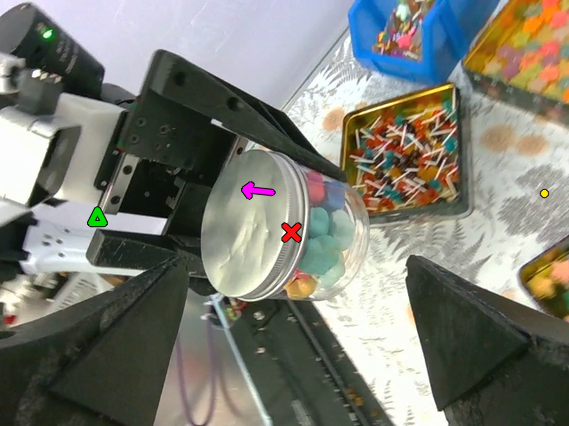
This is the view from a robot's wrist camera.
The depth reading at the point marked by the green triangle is 836 mm.
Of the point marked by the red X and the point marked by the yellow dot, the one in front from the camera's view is the point marked by the red X.
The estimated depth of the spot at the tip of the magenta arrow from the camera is 219 mm.
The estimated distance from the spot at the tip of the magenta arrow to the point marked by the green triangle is 725 mm.
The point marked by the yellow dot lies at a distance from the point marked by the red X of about 374 mm.
